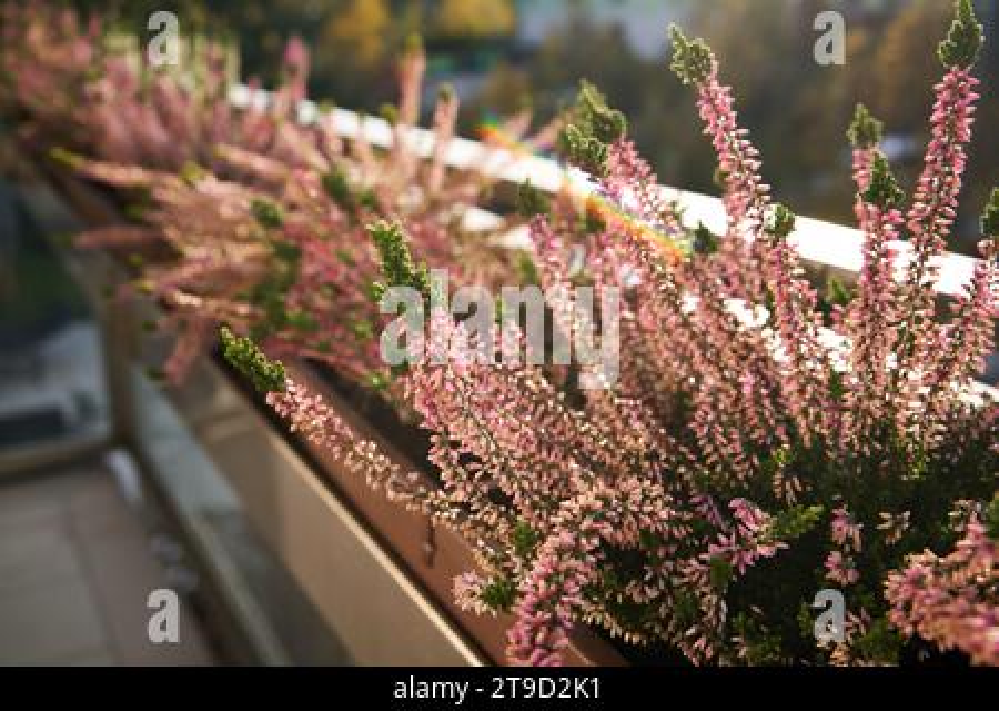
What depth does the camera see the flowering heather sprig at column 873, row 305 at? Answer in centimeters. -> Close to 70.8 cm.
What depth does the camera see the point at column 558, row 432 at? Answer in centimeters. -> Close to 75.5 cm.
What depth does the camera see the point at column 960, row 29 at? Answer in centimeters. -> Close to 64.8 cm.
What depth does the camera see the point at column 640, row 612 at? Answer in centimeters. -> Close to 73.3 cm.
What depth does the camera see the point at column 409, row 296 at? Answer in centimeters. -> Close to 65.1 cm.
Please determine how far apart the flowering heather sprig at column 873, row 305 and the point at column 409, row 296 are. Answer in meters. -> Roughly 0.216 m in a straight line.
